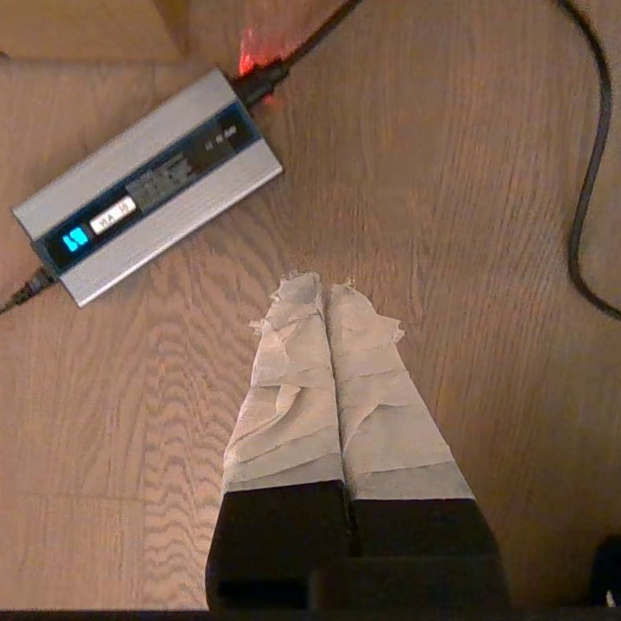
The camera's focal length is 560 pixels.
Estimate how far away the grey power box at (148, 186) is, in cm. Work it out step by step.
Actual size ≈ 22.0 cm
Edges: (41, 260), (250, 118)
Size in the image = √((250 - 41)² + (260 - 118)²) = 253 px
Depth = focal length · actual size / size in the image = 560 · 22.0 / 253 = 48.7 cm
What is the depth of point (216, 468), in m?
0.58
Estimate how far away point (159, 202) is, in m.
0.49
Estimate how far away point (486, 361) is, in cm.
55.8
